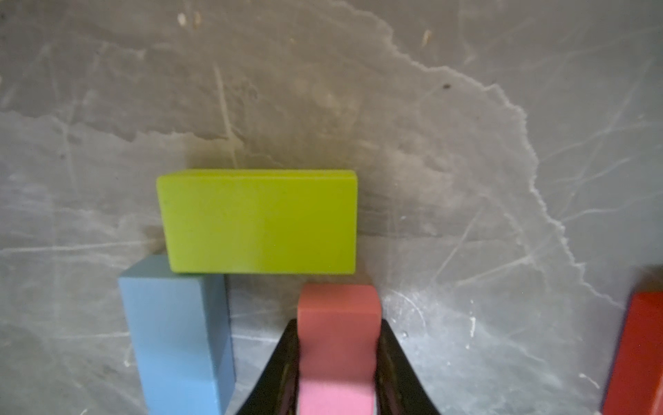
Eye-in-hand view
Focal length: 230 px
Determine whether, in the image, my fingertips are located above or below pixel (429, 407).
Above.

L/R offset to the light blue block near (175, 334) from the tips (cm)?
Left by 5.6 centimetres.

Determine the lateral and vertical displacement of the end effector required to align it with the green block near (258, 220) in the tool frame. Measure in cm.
Left by 2.3 centimetres, up by 5.0 centimetres.

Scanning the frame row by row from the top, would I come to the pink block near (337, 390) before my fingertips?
No.

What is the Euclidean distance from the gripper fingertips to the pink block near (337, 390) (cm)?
1.8 centimetres.

